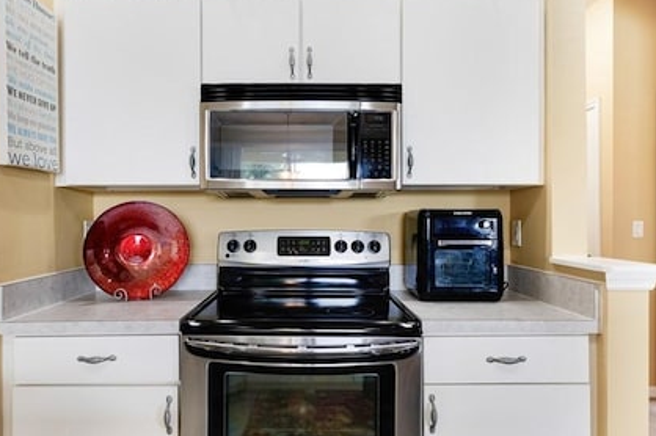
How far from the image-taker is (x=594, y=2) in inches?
150

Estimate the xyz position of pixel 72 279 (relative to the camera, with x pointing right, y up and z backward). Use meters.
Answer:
(-1.03, -0.25, -1.94)

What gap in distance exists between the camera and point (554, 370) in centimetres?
157

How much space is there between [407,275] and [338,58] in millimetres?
932

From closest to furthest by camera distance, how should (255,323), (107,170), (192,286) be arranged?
(255,323) → (107,170) → (192,286)

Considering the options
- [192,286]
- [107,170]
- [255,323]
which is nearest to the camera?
[255,323]

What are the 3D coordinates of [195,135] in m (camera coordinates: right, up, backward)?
(-0.50, 0.31, -1.84)

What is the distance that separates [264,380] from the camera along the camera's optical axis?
1.52 m

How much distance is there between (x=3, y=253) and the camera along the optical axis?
1.52 meters

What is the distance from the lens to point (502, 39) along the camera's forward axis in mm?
1892

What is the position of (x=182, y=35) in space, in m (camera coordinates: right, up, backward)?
(-0.55, 0.68, -1.84)

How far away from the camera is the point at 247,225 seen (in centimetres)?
222

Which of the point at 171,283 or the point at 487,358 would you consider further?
the point at 171,283

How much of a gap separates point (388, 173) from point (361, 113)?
238 millimetres

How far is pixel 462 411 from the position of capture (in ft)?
5.05

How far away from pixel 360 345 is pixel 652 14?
362 centimetres

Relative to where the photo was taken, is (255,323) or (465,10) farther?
(465,10)

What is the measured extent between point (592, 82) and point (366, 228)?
2676 mm

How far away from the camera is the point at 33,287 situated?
1.66 m

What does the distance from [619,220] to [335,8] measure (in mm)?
2795

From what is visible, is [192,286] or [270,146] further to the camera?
[192,286]

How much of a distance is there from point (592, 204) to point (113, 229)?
3448 millimetres

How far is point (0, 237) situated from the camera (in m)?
1.50
